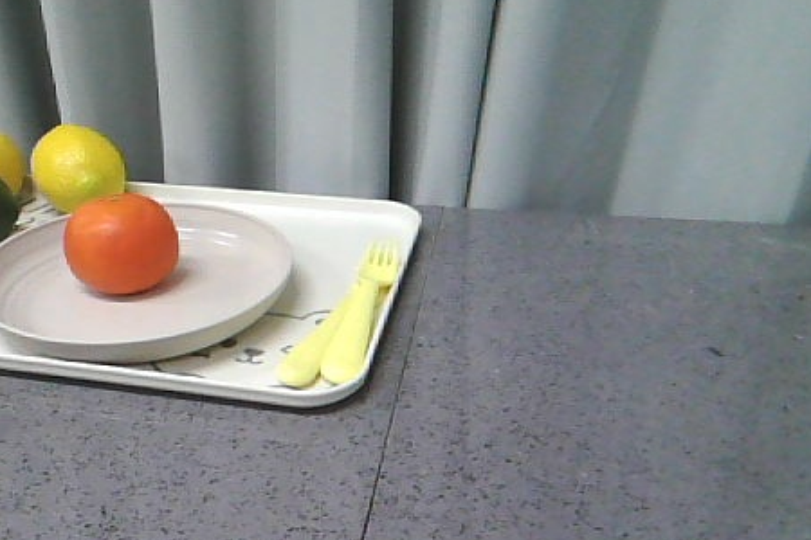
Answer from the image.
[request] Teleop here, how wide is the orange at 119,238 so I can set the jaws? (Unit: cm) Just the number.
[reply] 7
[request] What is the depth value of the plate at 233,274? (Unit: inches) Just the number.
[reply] 23
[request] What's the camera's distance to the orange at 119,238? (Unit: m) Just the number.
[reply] 0.53
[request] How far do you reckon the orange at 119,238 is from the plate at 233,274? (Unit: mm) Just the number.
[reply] 84
